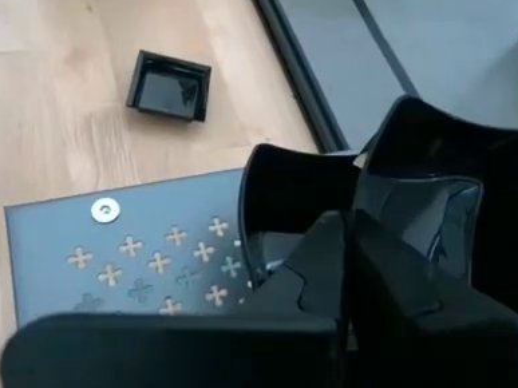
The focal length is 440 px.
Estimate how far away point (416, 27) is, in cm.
216.4
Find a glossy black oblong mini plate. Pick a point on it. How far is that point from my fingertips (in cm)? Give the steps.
Where the fingertips would meet: at (338, 227), depth ≈ 10.9 cm
Glossy black oblong mini plate: at (170, 82), depth ≈ 37.4 cm
Forward = object depth - fingertip depth = 37.4 - 10.9 = 26.5 cm
Right of the fingertips ≈ -11.9 cm
Down from the fingertips ≈ -8.0 cm
Distance = √(forward² + right² + down²) = √(26.5² + (-11.9)² + (-8.0)²) = 30.1 cm
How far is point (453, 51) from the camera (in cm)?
217.1
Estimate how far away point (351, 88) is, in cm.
173.5
